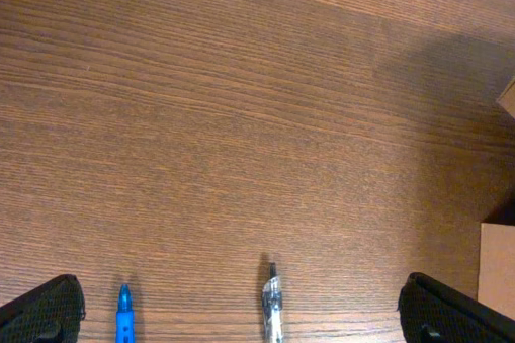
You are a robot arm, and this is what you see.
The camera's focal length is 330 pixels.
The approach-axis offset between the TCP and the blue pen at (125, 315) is 3.2 inches.
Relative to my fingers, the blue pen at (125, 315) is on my left.
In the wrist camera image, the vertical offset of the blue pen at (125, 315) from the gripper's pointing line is 4.1 inches down.
